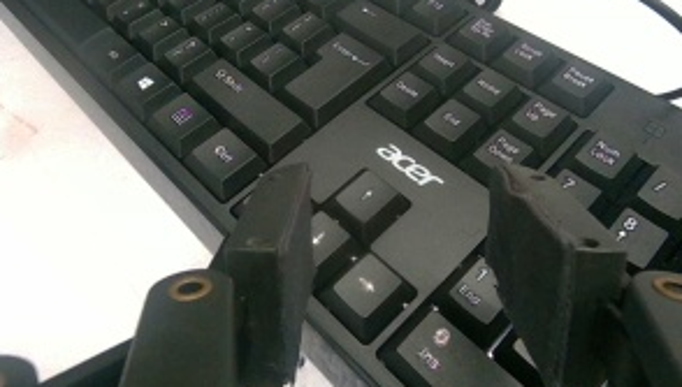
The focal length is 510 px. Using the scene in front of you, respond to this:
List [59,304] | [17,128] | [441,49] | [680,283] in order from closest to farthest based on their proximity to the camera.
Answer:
[680,283]
[59,304]
[441,49]
[17,128]

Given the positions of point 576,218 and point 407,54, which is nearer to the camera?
point 576,218

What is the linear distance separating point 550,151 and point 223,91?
108 millimetres

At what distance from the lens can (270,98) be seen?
0.17m

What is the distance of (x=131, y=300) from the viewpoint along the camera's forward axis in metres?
0.15

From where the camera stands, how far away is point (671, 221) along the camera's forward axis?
0.425 ft

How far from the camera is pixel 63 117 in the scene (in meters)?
0.20

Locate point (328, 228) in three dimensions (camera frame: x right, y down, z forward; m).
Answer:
(-0.003, 0.009, 0.139)

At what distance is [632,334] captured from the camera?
64mm

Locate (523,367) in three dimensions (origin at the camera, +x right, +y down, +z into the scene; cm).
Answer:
(4.2, 4.0, 11.6)

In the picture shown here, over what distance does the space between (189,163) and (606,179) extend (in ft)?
0.41

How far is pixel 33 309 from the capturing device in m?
0.15

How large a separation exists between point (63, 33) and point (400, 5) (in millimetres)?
135

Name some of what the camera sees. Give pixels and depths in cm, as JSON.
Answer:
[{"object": "arrow keys", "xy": [367, 202], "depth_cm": 14.2}]

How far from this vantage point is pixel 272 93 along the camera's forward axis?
0.573 ft

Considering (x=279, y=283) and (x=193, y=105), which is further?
(x=193, y=105)

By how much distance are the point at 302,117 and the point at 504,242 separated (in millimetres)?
94

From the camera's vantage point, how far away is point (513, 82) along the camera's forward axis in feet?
0.53
